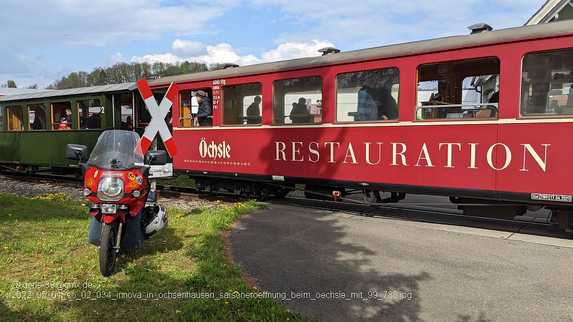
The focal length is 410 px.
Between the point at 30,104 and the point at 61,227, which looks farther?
the point at 30,104

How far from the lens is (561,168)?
5.58m

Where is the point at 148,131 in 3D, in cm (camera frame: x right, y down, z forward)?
(-165, -35, 495)

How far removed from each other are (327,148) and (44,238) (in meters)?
4.72

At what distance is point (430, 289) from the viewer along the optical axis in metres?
4.07

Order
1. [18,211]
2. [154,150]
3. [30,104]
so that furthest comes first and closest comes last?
[30,104] → [18,211] → [154,150]

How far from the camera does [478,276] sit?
442cm

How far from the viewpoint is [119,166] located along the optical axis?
4.28 meters

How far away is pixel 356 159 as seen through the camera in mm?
7340

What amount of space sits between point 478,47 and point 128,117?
9.39 metres

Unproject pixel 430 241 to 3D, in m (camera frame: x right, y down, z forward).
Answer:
(2.01, 1.13, 5.79)

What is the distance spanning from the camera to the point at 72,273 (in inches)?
171

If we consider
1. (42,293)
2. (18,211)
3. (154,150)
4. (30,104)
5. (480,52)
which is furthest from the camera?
(30,104)

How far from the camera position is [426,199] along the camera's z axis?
9805 millimetres

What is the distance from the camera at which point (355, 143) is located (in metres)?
7.32

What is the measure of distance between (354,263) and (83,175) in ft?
10.4

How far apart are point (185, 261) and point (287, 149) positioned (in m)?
3.87

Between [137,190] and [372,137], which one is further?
[372,137]

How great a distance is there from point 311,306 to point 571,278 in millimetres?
2863

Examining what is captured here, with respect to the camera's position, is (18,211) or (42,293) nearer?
(42,293)

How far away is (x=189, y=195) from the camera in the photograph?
10.2 metres

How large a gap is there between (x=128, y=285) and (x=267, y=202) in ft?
17.9

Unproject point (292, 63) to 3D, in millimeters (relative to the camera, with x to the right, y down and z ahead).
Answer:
(127, -1924, 8156)
